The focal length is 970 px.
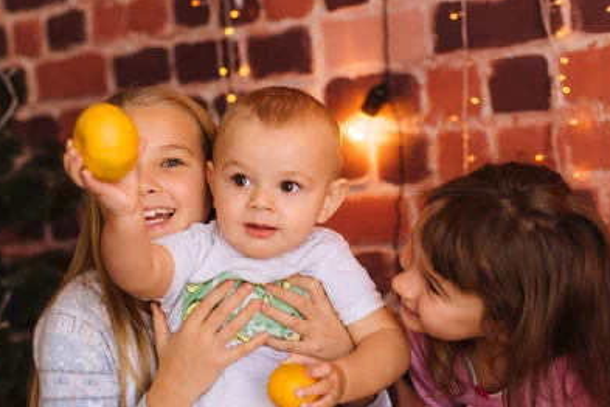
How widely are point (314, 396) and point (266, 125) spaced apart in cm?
42

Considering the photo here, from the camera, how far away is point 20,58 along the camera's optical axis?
2.68 metres

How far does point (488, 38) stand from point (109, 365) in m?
0.98

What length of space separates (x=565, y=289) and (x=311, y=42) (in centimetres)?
94

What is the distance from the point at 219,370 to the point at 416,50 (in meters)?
0.90

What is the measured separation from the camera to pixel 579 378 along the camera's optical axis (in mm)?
1505

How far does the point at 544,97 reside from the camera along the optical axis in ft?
6.22

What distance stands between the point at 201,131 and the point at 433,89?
571 mm

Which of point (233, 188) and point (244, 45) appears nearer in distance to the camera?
point (233, 188)

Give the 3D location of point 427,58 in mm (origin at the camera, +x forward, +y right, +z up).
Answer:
(2023, 253, 299)

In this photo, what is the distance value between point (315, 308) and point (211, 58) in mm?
984

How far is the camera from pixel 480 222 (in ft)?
4.73

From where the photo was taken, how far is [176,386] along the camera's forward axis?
4.63 feet

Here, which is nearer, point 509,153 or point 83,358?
point 83,358

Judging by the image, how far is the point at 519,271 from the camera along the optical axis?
143 centimetres

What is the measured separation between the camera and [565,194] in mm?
1496

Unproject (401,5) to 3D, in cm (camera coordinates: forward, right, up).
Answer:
(203, 20, 41)

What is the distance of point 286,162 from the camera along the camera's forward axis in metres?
1.46

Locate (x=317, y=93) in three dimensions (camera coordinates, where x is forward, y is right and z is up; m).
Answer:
(2.17, 0.03, 0.24)

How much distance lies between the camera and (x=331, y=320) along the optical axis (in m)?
1.53

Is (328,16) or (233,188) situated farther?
(328,16)
